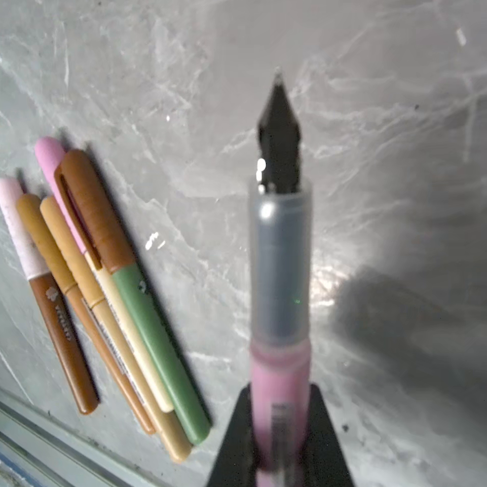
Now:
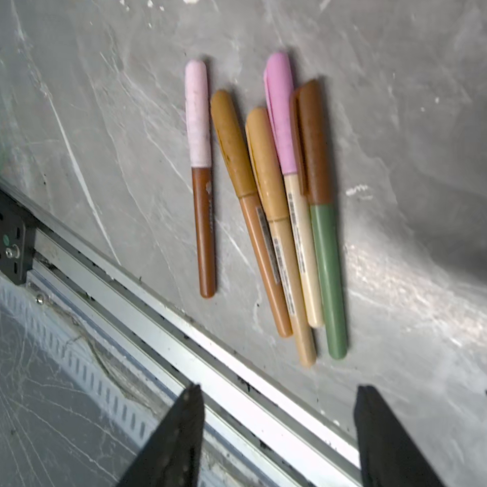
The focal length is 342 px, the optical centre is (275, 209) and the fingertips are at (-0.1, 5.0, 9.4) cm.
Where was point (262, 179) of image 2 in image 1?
[70, 267]
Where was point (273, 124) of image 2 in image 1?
[60, 208]
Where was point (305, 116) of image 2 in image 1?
[74, 188]
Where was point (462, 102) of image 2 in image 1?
[185, 108]
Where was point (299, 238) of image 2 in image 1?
[117, 316]
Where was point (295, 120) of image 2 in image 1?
[65, 196]
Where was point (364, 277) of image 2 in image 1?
[194, 332]
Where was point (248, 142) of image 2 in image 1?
[52, 235]
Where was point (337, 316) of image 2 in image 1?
[182, 390]
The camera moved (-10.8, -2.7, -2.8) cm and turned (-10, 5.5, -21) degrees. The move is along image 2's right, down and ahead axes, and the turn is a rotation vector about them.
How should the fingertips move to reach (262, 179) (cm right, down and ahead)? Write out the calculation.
Match in image 1: (70, 267)
Lens distortion: small
Corrected for the turn = (70, 267) rotated by (10, -5.5, 21) degrees = (25, 121)
Shift in x = 25 - 262 = -237 px
Pixels from centre = 25 - 275 = -250 px
Depth = (focal length * move right - pixels from centre * move ahead) / shift = (342 * (-10.8) - (-250) * (-2.8)) / (-237) = (-3693.6 - 700) / (-237) = -4393.6 / (-237) = 18.5 cm
Right of the camera = (x - centre x) * depth / focal length = (262 - 275) * 18.5 / 342 = -0.7 cm
Down from the camera = (y - centre y) * depth / focal length = (179 - 209) * 18.5 / 342 = -1.6 cm
From the fingertips = (right, down, depth) - fingertips = (-0.7, -1.6, 18.5) - (-0.1, 5.0, 9.4) = (-0.6, -6.6, 9.1) cm
Would closing now pinch that exact spot? no
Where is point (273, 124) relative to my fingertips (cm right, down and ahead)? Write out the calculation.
Match in image 1: (60, 208)
Lens distortion: small
Corrected for the turn = (60, 208) rotated by (10, -5.5, 21) degrees = (30, 54)
Shift in x = 30 - 273 = -243 px
Pixels from centre = 30 - 275 = -245 px
Depth = (focal length * move right - pixels from centre * move ahead) / shift = (342 * (-10.8) - (-245) * (-2.8)) / (-243) = (-3693.6 - 686) / (-243) = -4379.6 / (-243) = 18.0 cm
Right of the camera ~ -0.1 cm
Down from the camera ~ -4.2 cm
From the fingertips = (right, down, depth) - fingertips = (-0.1, -4.2, 18.0) - (-0.1, 5.0, 9.4) = (0.0, -9.2, 8.6) cm
Would closing now pinch that exact spot? no
